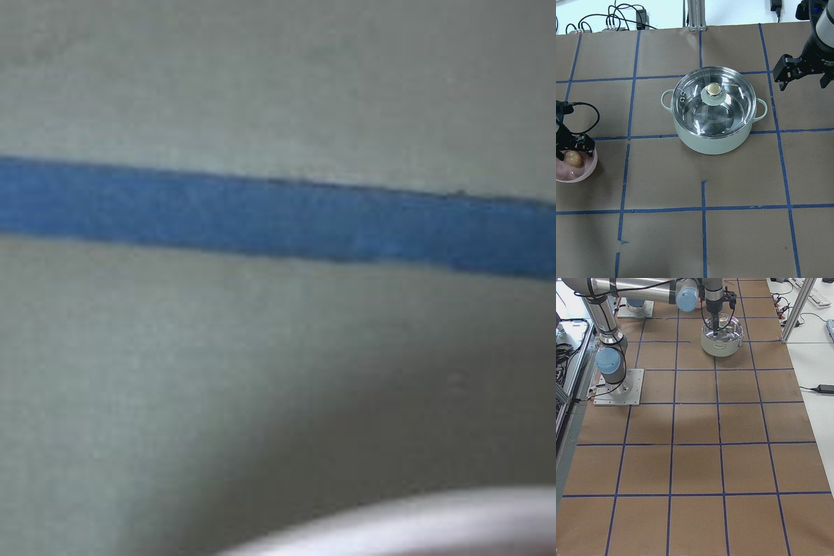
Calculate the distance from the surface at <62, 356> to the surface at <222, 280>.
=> Just about 1 in.
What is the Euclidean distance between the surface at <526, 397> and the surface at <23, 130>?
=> ~3 in
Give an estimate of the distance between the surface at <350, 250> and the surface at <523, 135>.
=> Approximately 1 in.
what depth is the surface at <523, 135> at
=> It's roughly 7 in from the lens.
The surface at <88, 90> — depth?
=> About 7 in from the camera.
